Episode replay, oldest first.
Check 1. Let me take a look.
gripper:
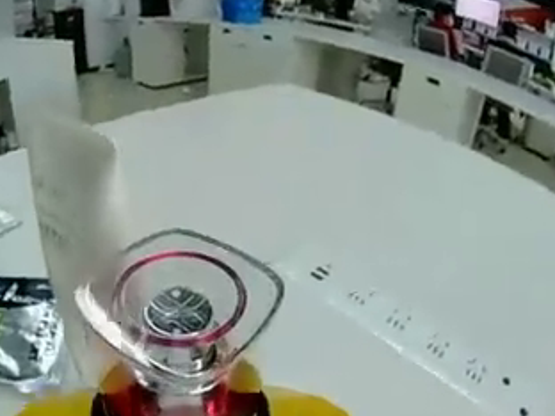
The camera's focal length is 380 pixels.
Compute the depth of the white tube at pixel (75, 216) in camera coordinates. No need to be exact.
10 cm

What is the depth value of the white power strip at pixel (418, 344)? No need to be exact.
28 cm

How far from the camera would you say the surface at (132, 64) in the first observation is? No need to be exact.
356 cm

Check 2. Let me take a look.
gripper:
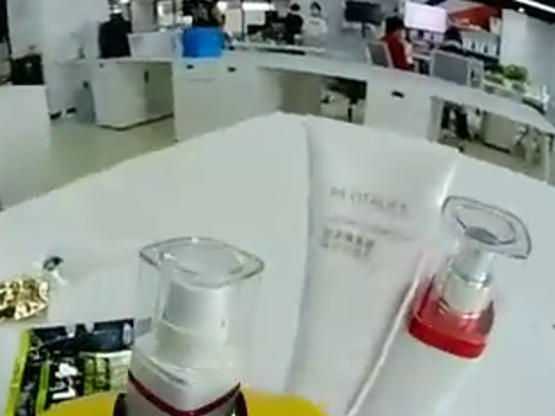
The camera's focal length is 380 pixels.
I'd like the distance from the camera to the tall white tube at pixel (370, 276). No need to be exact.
15 cm

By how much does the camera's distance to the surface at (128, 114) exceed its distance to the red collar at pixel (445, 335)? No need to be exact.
338 cm

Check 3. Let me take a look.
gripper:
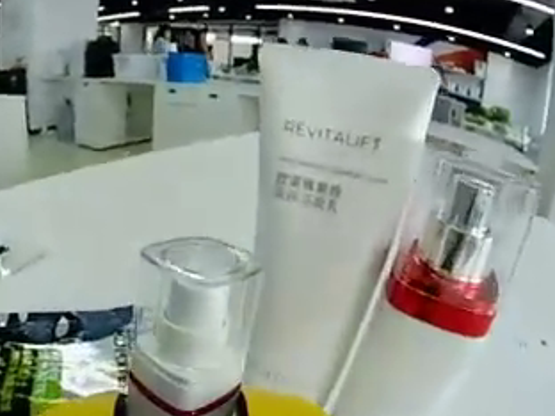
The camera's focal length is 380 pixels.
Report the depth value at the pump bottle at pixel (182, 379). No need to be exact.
8 cm

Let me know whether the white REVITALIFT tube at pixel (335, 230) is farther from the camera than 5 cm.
yes

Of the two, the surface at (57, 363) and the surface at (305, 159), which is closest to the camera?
the surface at (305, 159)

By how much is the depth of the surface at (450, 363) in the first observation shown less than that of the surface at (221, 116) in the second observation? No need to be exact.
252 cm

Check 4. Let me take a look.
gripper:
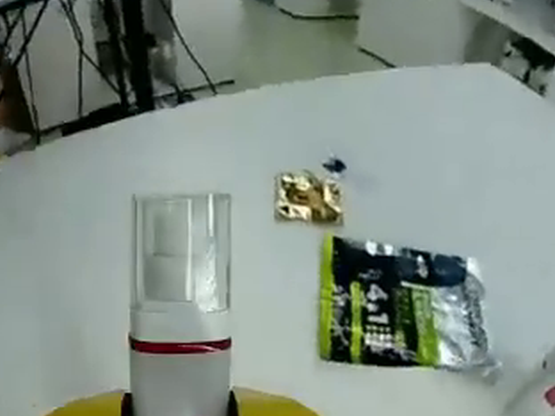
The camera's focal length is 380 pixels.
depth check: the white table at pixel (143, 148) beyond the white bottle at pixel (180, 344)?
yes

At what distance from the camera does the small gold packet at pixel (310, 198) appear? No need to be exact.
35 cm

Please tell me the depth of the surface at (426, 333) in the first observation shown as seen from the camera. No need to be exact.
29 cm

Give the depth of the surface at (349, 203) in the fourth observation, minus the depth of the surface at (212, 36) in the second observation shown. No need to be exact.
-244 cm

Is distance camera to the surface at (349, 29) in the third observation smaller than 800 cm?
yes

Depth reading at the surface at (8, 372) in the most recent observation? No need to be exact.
19 cm

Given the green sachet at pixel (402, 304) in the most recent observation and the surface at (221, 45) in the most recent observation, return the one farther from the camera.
the surface at (221, 45) in the most recent observation

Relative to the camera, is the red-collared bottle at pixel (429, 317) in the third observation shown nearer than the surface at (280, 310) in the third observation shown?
yes

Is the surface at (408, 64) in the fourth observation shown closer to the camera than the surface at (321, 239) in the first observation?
no

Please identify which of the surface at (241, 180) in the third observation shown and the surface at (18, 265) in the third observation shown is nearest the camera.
the surface at (18, 265) in the third observation shown

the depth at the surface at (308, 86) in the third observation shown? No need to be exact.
12 cm

